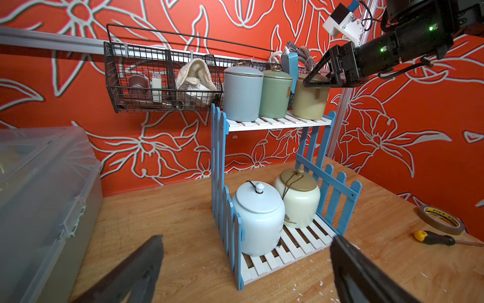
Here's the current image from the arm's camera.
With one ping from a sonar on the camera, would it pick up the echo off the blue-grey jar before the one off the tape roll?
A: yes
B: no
A: yes
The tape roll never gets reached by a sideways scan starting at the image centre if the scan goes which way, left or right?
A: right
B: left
B: left
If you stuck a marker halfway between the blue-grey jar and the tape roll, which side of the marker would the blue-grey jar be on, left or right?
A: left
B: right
A: left
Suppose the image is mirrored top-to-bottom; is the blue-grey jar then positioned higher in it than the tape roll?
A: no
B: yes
A: no
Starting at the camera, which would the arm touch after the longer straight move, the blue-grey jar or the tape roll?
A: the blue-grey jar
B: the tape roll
B: the tape roll
